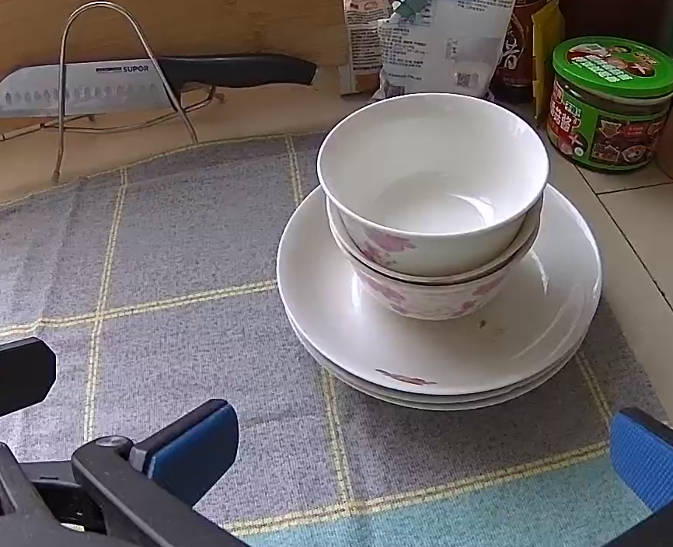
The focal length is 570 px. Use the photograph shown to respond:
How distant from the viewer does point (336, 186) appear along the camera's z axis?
279mm

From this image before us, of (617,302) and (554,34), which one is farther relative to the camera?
(554,34)

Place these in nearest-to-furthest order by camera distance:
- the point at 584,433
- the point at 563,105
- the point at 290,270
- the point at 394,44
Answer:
the point at 584,433, the point at 290,270, the point at 563,105, the point at 394,44

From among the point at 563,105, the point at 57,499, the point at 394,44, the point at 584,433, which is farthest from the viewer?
the point at 394,44

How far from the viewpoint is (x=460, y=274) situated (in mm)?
260

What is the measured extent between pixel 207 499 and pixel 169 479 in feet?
0.641

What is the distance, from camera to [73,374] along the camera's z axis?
341 mm

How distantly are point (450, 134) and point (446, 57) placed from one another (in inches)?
7.22

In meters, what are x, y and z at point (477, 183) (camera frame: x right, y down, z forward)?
(0.074, -0.048, 0.299)

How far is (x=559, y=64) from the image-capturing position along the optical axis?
39.5cm

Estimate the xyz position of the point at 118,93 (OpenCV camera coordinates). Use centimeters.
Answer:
(-18.7, -14.9, 44.8)

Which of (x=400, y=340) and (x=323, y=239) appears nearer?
(x=400, y=340)

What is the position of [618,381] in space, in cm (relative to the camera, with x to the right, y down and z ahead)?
(15.8, 6.2, 29.5)

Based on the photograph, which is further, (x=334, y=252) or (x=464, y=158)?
(x=334, y=252)

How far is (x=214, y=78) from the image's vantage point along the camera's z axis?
0.443 metres

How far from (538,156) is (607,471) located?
165mm

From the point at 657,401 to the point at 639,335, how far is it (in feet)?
0.158

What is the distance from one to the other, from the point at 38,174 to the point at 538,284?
0.454m

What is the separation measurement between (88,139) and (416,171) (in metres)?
0.365

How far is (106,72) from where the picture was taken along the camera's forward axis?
43.4 centimetres

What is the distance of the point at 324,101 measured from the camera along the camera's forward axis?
0.518 m

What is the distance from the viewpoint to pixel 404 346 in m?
0.309

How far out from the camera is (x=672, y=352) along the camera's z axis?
1.001ft
